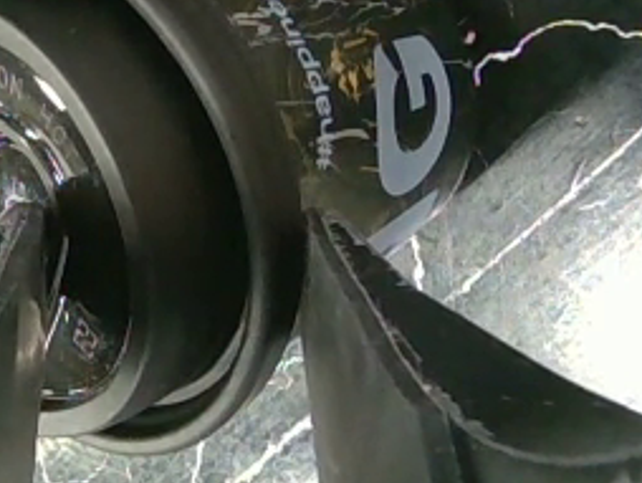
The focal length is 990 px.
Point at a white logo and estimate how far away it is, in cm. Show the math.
Position in the image: (400, 165)
Edge pixels: (411, 36), (416, 185)
Span in the image = sqrt((416 - 411)**2 + (185 - 36)**2) = 149 px
True span ~ 2.7 cm
Distance from the camera = focal length * true span / span in the image = 990 * 2.7 / 149 = 17.9 cm
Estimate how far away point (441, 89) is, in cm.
18.5
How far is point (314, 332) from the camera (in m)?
0.123
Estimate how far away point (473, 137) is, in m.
0.213
